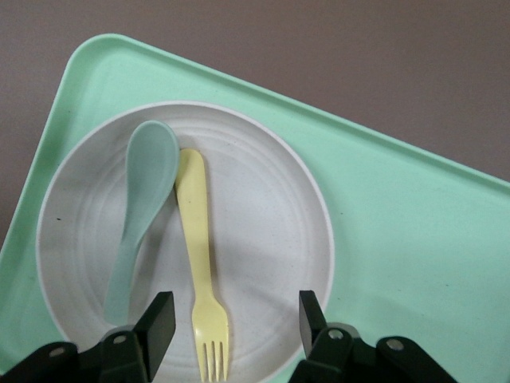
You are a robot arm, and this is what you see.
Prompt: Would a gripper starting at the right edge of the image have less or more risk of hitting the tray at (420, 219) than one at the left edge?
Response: more

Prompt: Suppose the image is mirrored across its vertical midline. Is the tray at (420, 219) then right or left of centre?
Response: left

